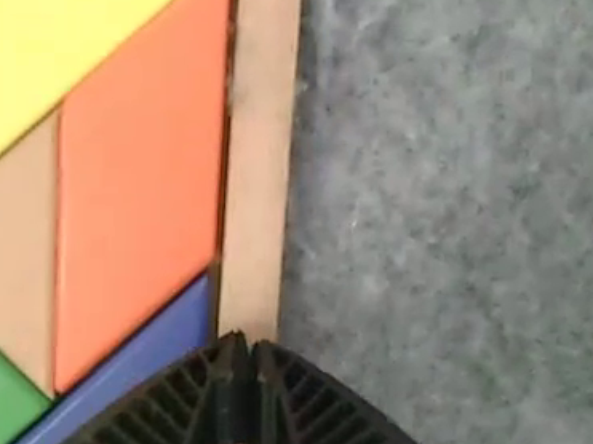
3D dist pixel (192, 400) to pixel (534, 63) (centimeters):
9
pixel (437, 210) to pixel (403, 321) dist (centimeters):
2
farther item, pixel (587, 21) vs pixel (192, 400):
pixel (587, 21)
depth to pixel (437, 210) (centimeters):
14
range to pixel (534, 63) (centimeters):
14
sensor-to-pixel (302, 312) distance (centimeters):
14
